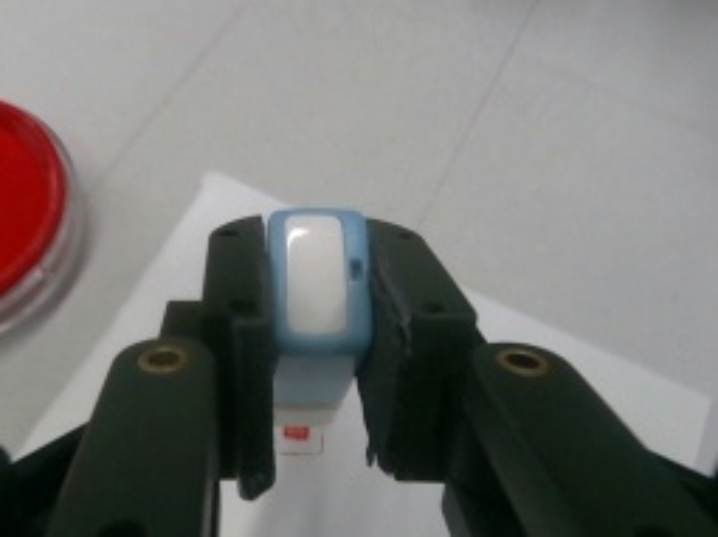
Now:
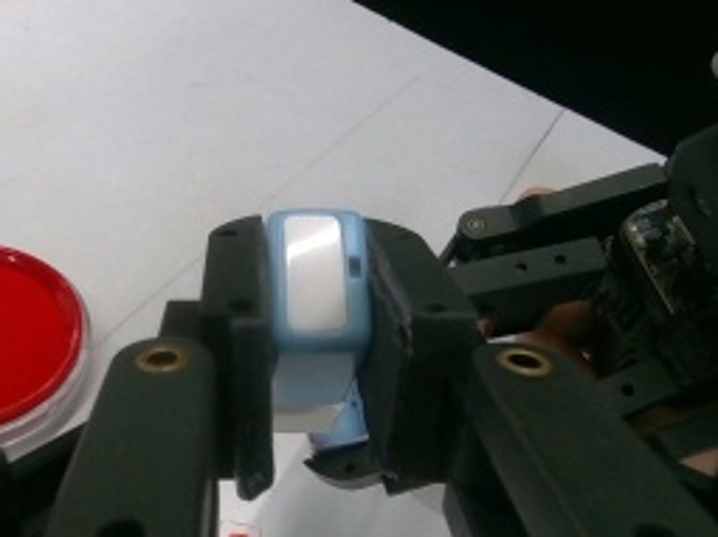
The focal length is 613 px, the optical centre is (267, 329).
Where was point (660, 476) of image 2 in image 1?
on the gripper
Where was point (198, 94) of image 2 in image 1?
out of view
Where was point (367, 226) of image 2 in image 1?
on the gripper
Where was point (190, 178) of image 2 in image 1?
out of view
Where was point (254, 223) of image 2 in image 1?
on the gripper
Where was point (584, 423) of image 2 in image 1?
on the gripper
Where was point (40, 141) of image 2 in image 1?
out of view
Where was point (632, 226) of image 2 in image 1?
out of view
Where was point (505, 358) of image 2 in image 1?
on the gripper
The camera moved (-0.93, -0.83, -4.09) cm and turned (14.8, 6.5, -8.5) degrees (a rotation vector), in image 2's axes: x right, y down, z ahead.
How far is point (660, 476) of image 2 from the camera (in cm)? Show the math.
Match in image 1: it moves with the camera, so can't triangulate
Depth ≈ 6.0 cm
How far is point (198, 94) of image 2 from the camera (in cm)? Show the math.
Match in image 1: out of view, so can't triangulate
Depth ≈ 33.9 cm
